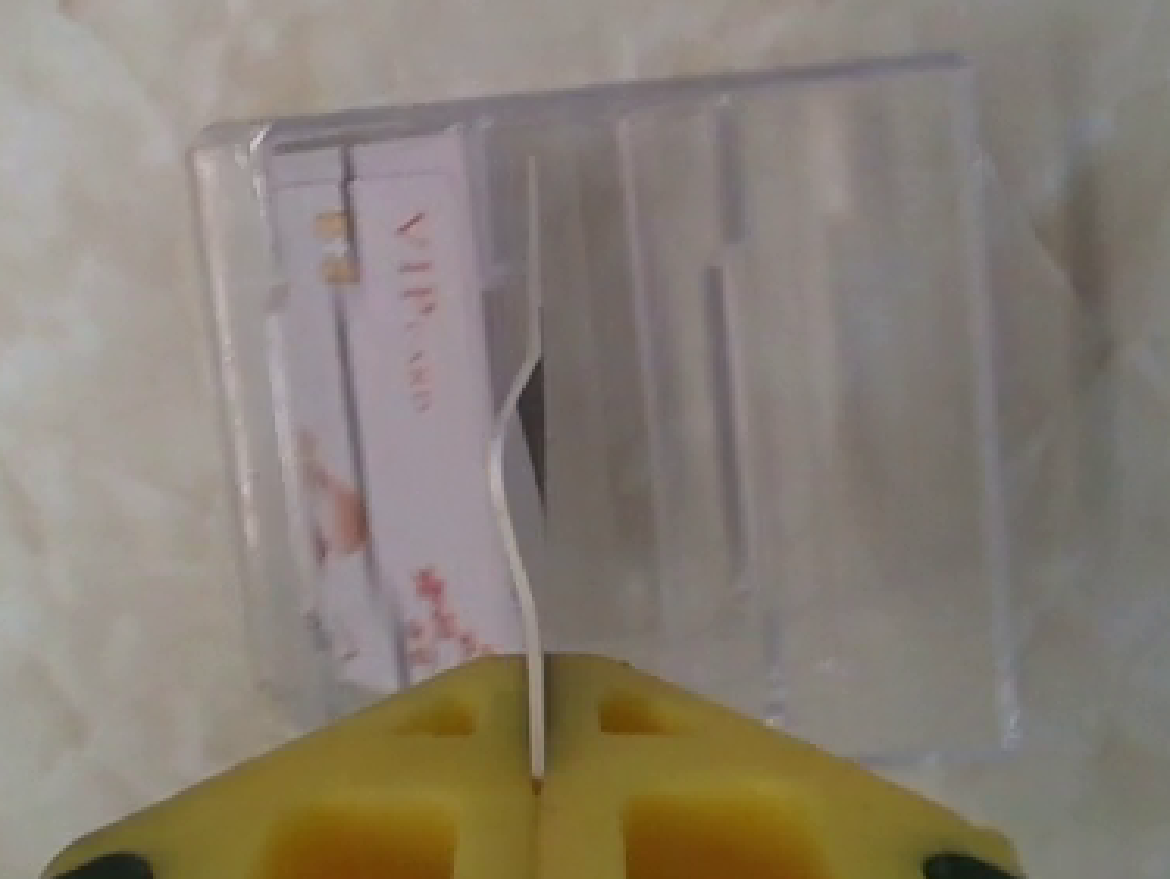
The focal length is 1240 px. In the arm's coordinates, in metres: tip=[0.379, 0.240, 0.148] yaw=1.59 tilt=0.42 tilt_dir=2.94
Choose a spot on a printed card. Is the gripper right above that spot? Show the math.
Printed card: at (386, 401)
Spot straight below the gripper: (476, 467)
Gap right in the picture ~ -0.014 m
Gap up in the picture ~ 0.009 m
Picture right, in the arm's axes = (cos(yaw), sin(yaw)) = (cos(1.59), sin(1.59)) = (-0.019, 1.000)
Picture up, in the arm's axes = (-sin(yaw), cos(yaw)) = (-1.000, -0.019)
Move = gap right * picture right + gap up * picture up = -0.014 * (-0.019, 1.000) + 0.009 * (-1.000, -0.019) = (-0.009, -0.014) m
New position = tip + move = (0.379, 0.240) + (-0.009, -0.014) = (0.370, 0.226) m
Distance to move = sqrt((-0.009)**2 + (-0.014)**2) = 0.017 m
Lined up (within 0.02 m)? 0.017 < 0.02, so yes
